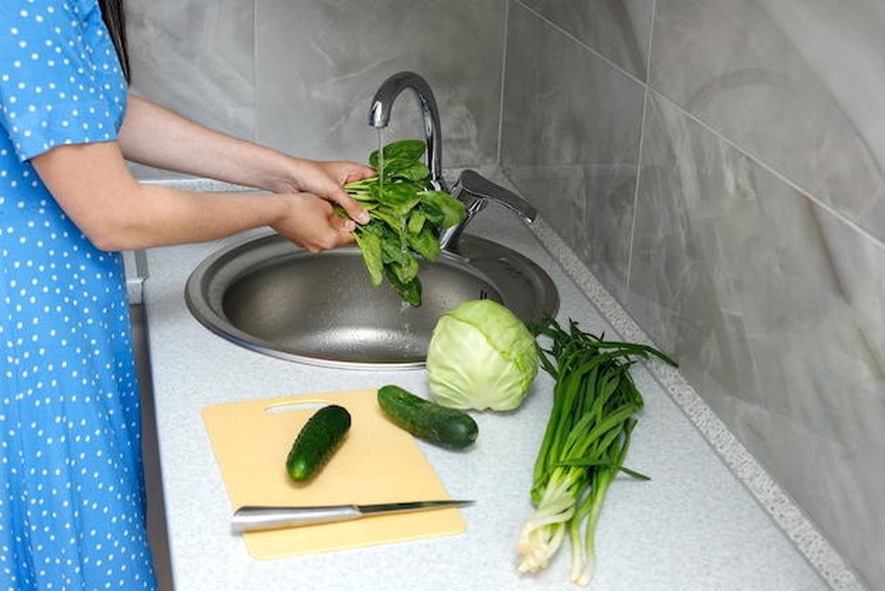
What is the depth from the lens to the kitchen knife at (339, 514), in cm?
123.3
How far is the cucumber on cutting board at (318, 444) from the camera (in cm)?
134.3
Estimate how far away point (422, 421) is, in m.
1.409
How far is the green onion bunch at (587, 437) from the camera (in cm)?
135.2
